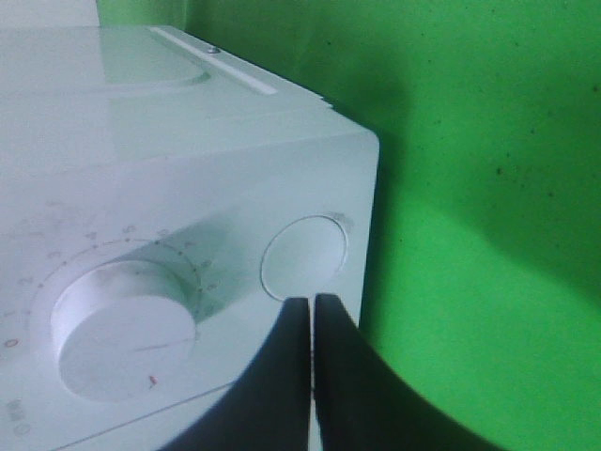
For this image, is the camera closer to the round button @ (304, 256) or not, when compared with the surface at (400, 361)? Reply YES or NO.
=> YES.
What's the z-distance of the surface at (327, 331) from the camera?
=> 95 mm.
distance from camera to the surface at (282, 140)?
=> 152 mm.
Which has the larger distance to the camera, the surface at (238, 401) or the surface at (433, 353)?
=> The surface at (433, 353).
Which has the lower depth value, the surface at (100, 184) or the surface at (283, 132)?
=> The surface at (100, 184).
Straight-line distance, the surface at (400, 361) to the surface at (238, 401)?
=> 145 mm.
How far apart are the round button @ (304, 256) and the surface at (327, 331) in real space, point to point?
=> 67 mm.
